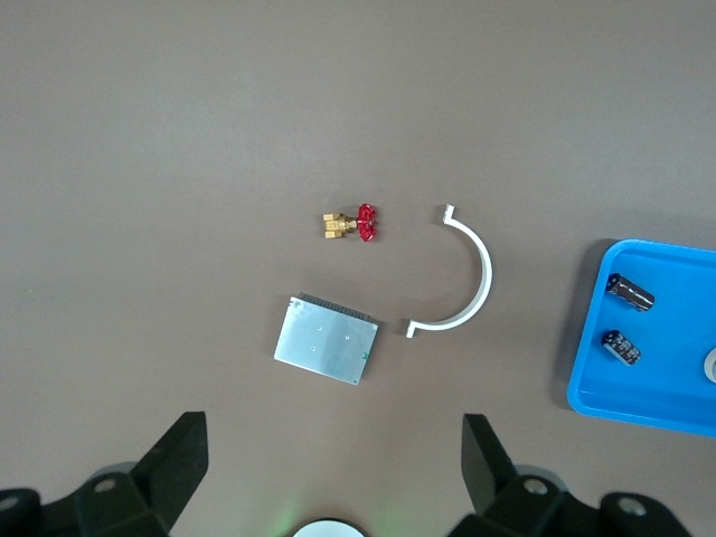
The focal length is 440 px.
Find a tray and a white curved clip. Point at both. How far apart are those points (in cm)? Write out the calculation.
Tray: pixel (665, 391), depth ≈ 64.9 cm
White curved clip: pixel (461, 318), depth ≈ 62.1 cm
Offset in the image plane ≈ 33.5 cm
Depth offset = 64.9 - 62.1 = 2.8 cm
Distance = √(offset in the image plane² + depth offset²) = √(33.5² + 2.8²) = 33.6 cm
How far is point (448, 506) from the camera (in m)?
0.70
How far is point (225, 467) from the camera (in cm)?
71.4
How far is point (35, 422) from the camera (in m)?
0.72
